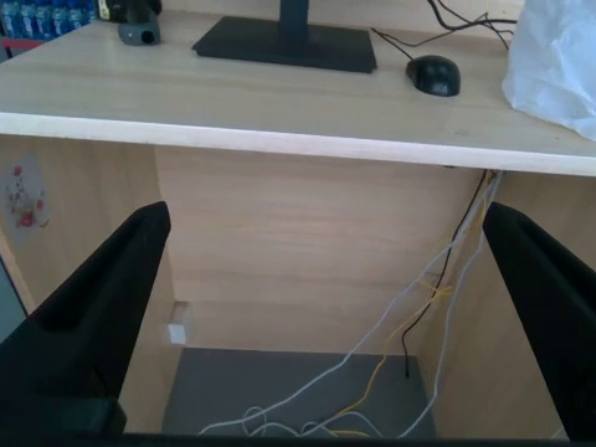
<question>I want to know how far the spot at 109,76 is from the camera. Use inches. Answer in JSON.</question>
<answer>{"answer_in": 15.8}</answer>
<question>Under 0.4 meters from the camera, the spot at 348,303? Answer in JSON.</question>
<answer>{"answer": false}</answer>
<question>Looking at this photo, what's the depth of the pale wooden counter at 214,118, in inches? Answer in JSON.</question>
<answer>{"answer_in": 13.6}</answer>
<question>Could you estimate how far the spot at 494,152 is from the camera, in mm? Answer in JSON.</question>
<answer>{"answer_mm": 346}</answer>
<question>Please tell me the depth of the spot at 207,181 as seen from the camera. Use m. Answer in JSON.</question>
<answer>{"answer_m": 0.843}</answer>
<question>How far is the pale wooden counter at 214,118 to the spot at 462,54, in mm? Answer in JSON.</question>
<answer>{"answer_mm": 423}</answer>
